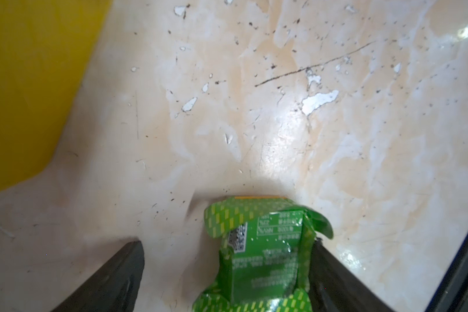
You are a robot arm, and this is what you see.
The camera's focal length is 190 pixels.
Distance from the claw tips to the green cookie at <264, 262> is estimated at 21 millimetres.
